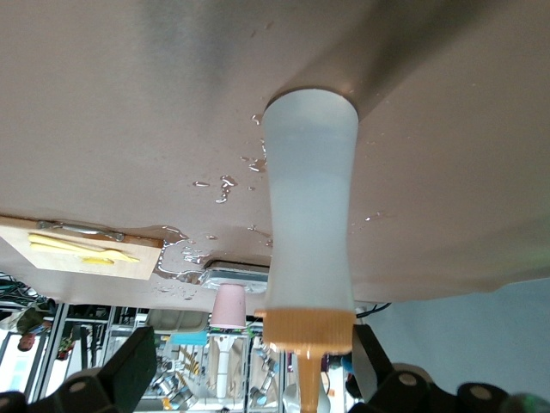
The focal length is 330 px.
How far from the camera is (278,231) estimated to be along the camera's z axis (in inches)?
7.93

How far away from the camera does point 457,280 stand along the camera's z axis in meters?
0.781

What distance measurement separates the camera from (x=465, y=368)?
150.8 centimetres

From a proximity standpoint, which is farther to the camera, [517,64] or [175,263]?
[175,263]

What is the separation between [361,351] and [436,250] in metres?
0.490

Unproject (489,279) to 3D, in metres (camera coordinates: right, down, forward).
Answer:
(0.487, 0.164, 0.757)

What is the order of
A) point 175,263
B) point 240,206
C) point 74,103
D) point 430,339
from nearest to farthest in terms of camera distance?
1. point 74,103
2. point 240,206
3. point 175,263
4. point 430,339

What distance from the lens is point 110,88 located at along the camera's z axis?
22.7 centimetres

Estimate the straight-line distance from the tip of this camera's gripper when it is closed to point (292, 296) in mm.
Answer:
27

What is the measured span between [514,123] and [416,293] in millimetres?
830

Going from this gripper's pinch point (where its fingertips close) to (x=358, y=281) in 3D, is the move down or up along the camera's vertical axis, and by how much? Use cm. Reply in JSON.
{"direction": "down", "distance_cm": 12.8}

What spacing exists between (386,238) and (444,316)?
141.7 centimetres

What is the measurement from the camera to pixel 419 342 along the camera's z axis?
5.825 ft

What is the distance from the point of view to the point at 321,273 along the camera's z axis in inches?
7.07

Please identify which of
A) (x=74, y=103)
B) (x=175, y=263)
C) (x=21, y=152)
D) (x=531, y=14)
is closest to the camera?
(x=531, y=14)

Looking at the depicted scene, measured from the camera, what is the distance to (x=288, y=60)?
0.656ft

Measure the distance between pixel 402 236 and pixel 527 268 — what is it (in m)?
0.355

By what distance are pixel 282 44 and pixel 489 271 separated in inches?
27.59

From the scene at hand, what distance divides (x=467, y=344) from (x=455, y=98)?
5.422 ft

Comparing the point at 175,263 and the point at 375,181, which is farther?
the point at 175,263

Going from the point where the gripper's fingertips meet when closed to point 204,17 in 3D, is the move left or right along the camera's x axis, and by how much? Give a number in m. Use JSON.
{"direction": "left", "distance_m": 0.027}

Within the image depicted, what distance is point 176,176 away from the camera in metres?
0.343

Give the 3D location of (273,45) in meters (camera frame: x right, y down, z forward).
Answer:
(-0.002, -0.093, 0.190)

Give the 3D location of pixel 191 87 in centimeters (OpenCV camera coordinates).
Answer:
(-5.8, -8.1, 22.3)

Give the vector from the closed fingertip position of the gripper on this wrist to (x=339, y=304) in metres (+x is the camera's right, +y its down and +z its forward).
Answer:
(0.044, -0.009, 0.012)

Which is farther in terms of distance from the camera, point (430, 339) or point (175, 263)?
point (430, 339)

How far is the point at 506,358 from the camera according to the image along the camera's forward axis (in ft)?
4.417
